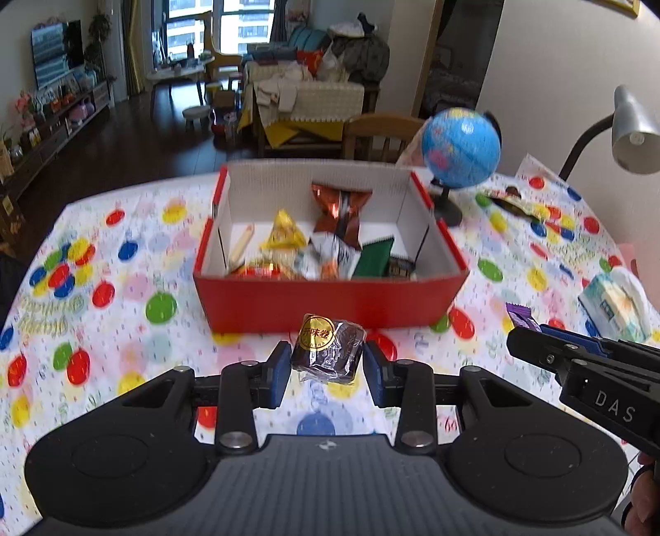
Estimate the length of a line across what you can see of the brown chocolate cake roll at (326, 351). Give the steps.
Real size ≈ 2.9 cm
Edge pixels: (319, 378), (336, 320)
Size in pixels = √((336 − 319)² + (378 − 320)²) = 60 px
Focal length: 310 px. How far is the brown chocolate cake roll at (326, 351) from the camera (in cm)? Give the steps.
Distance from the camera = focal length × real size ÷ size in pixels = 310 × 2.9 ÷ 60 = 15.0 cm
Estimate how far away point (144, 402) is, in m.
0.076
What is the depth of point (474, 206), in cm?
58.0
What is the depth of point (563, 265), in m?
0.498
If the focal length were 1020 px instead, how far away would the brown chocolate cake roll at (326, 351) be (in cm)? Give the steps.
Distance from the camera = focal length × real size ÷ size in pixels = 1020 × 2.9 ÷ 60 = 49.3 cm
